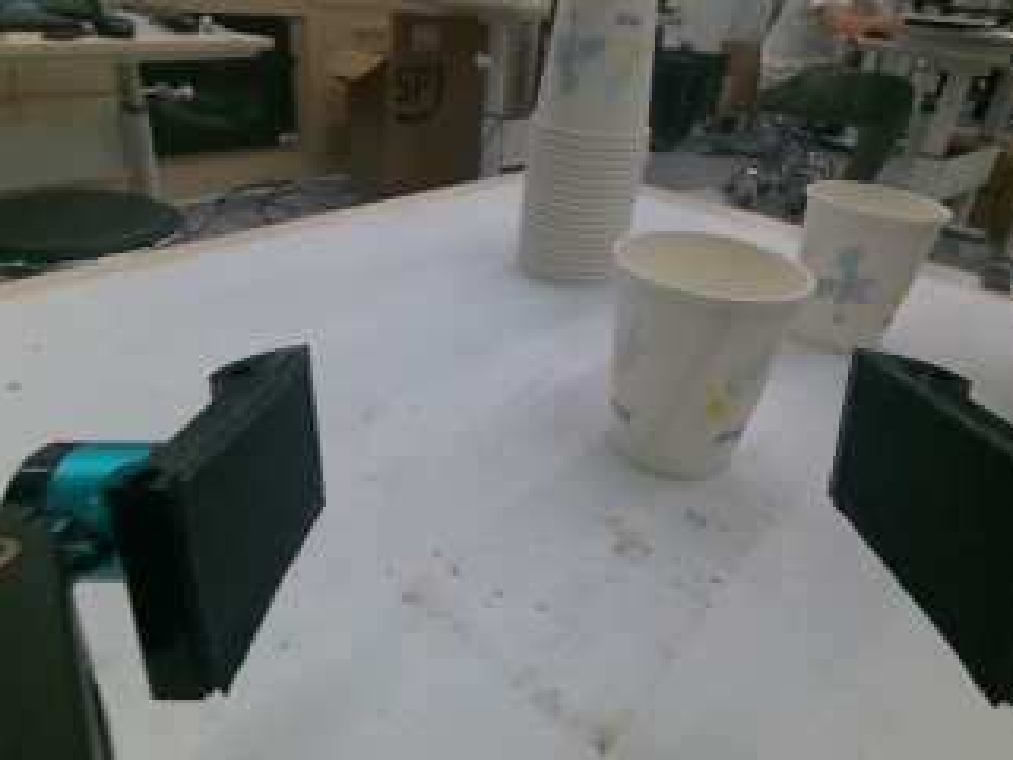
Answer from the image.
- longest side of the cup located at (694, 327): 9.8 cm
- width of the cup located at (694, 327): 5.6 cm
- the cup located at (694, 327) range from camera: 23.0 cm
